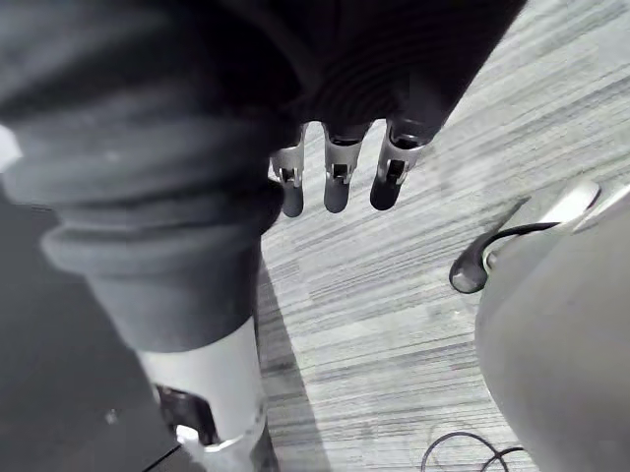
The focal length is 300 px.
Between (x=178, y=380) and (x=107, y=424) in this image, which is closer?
(x=178, y=380)

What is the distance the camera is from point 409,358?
59.4cm

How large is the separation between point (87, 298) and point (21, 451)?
7.17 inches

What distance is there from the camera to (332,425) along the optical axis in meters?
0.685

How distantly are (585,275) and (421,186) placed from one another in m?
0.437

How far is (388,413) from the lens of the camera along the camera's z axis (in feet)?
2.050

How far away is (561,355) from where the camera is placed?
140 mm

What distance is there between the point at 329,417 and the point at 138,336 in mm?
728

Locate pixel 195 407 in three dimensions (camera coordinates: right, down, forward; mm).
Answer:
(-28, 41, 76)

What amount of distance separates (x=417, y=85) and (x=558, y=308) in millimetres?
148

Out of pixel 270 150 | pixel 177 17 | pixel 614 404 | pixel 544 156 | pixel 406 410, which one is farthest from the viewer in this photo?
pixel 406 410

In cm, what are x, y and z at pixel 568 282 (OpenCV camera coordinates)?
(13.8, 1.8, 15.4)

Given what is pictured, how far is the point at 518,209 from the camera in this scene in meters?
0.494

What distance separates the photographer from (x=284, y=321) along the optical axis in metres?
0.719

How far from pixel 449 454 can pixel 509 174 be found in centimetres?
54.0

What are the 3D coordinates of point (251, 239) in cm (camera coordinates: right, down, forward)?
(-1.1, -0.2, 6.3)

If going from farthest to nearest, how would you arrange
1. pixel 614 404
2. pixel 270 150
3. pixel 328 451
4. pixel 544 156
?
pixel 328 451 → pixel 544 156 → pixel 614 404 → pixel 270 150

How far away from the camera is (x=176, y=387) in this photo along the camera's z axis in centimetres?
7.4

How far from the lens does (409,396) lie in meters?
0.602

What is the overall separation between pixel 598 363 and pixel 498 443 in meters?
0.569

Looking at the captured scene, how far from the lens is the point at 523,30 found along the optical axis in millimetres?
479

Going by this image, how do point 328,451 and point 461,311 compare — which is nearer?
point 461,311

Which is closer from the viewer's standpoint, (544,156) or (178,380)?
(178,380)
